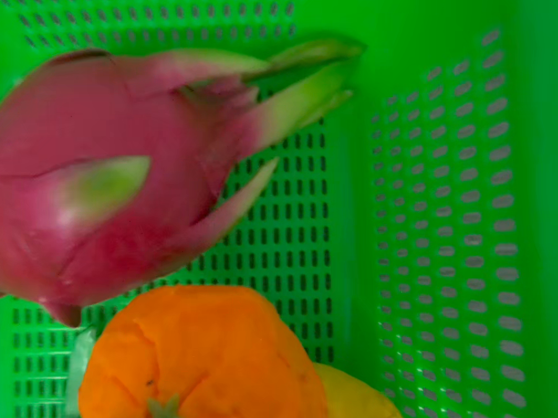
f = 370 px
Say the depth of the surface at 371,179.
Estimated at 19.7 centimeters.
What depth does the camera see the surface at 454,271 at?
It's about 15.2 centimeters away.
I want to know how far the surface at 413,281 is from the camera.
Roughly 17.1 centimeters from the viewpoint.
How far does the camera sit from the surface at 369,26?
Roughly 18.0 centimeters from the viewpoint.
